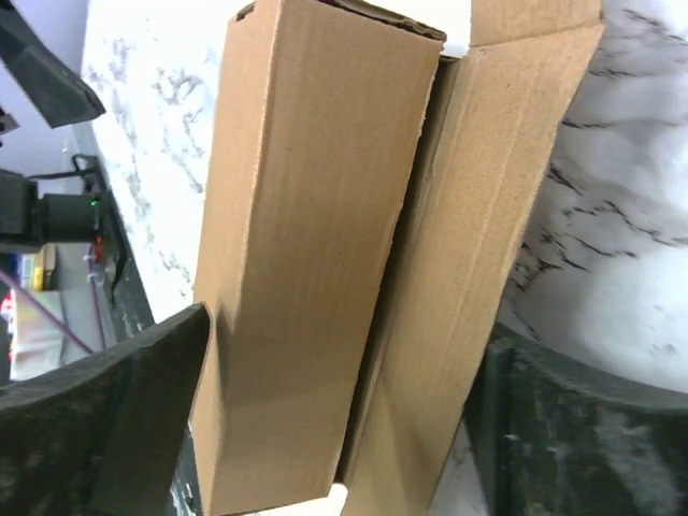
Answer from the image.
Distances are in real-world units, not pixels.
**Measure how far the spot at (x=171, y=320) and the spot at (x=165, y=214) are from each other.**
Approx. 0.289 m

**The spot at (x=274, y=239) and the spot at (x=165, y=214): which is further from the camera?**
The spot at (x=165, y=214)

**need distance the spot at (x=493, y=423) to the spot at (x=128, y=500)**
Approx. 0.088 m

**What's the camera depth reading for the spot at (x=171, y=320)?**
Approx. 0.126 m

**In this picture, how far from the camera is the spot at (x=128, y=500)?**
Approx. 0.094 m

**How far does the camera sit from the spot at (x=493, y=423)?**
Approx. 0.107 m

